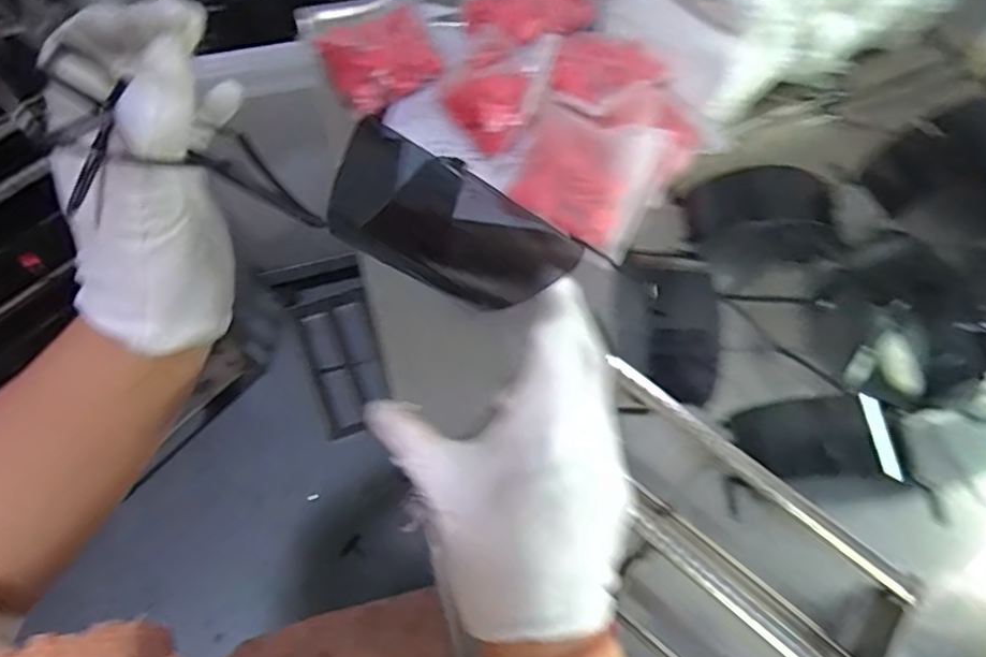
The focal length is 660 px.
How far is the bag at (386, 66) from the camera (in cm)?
71.9
